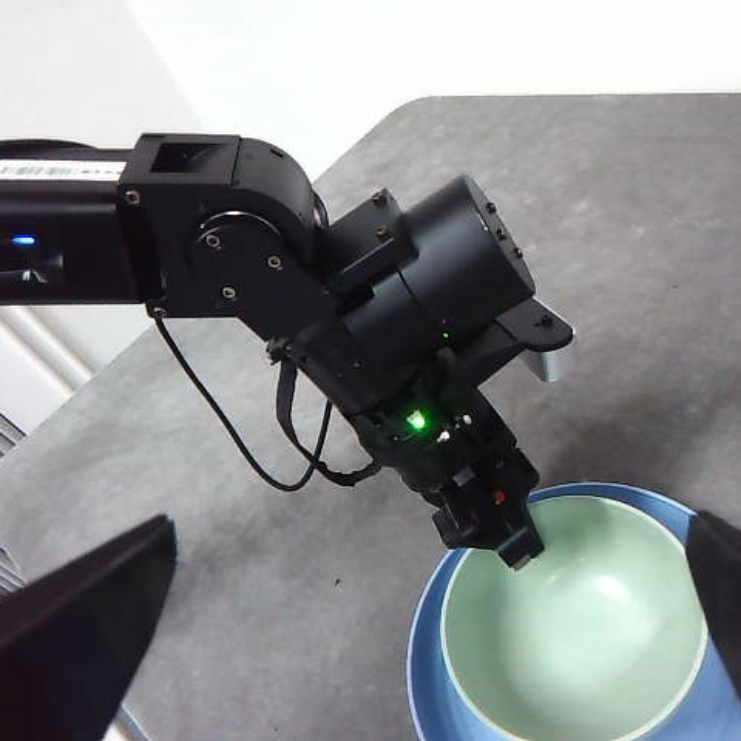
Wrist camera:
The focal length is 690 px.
Tool tip up/down in camera frame to the green bowl near x=578, y=647: down
Image up/down needed from the tool axis for the blue plate near x=707, y=713: down
the blue plate near x=707, y=713 lateral side relative to the gripper: right
sensor-to-green bowl near x=578, y=647 distance: 39.3 cm
